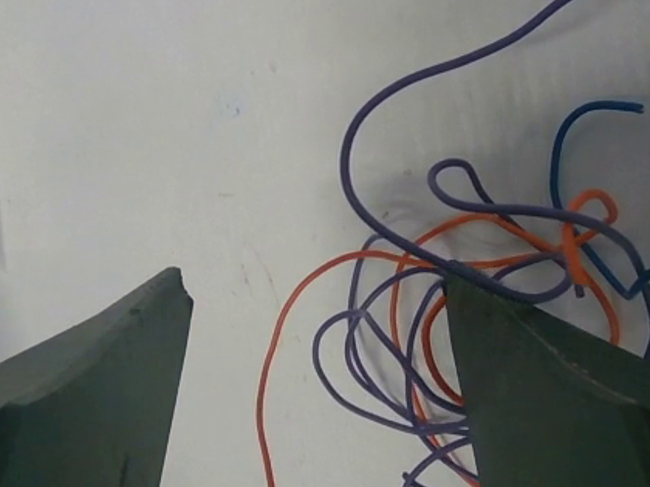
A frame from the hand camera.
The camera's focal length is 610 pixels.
Prompt: the depth at the spot at pixel x=37, y=177? Answer in a sentence.
Response: The estimated depth of the spot at pixel x=37, y=177 from the camera is 0.402 m.

Prompt: the depth at the spot at pixel x=509, y=461? Answer in a sentence.
Response: The estimated depth of the spot at pixel x=509, y=461 from the camera is 0.105 m.

Prompt: the depth at the spot at pixel x=434, y=300? Answer in a sentence.
Response: The estimated depth of the spot at pixel x=434, y=300 from the camera is 0.179 m.

Prompt: the depth at the spot at pixel x=138, y=486? Answer in a sentence.
Response: The estimated depth of the spot at pixel x=138, y=486 from the camera is 0.111 m.

Prompt: the depth at the spot at pixel x=526, y=67? Answer in a sentence.
Response: The estimated depth of the spot at pixel x=526, y=67 from the camera is 0.140 m.

Prompt: the depth at the spot at pixel x=313, y=20? Answer in a sentence.
Response: The estimated depth of the spot at pixel x=313, y=20 from the camera is 0.185 m.

Prompt: How far is the spot at pixel x=567, y=241 from me, looking through this camera? Answer in a sentence.
Response: The camera is separated from the spot at pixel x=567, y=241 by 0.141 m.

